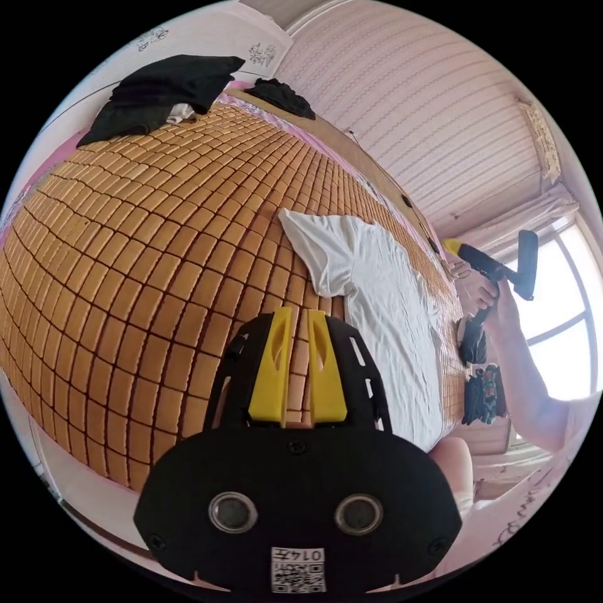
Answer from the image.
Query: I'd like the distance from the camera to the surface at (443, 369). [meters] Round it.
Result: The surface at (443, 369) sits about 0.48 m away.
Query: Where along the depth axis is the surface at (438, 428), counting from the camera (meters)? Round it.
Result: It's 0.36 m away.
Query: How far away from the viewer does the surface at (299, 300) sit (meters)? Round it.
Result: The camera is 0.22 m from the surface at (299, 300).
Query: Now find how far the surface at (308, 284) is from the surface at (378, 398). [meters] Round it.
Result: ~0.18 m
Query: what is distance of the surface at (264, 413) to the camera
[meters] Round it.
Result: Estimated at 0.06 m.
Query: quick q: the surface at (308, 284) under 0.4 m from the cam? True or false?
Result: true
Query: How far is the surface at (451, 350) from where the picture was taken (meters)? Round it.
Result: I'd estimate 0.58 m.
